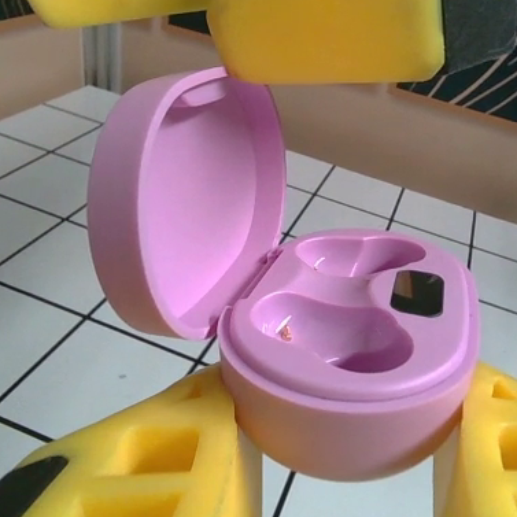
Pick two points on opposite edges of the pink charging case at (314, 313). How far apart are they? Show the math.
Real size ≈ 6.3 cm
Opposite edges: (104, 127), (449, 433)
Size in pixels = √((449 − 104)² + (433 − 127)²) = 461 px
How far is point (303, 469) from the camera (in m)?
0.062
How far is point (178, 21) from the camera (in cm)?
79.2
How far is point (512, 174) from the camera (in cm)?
76.4
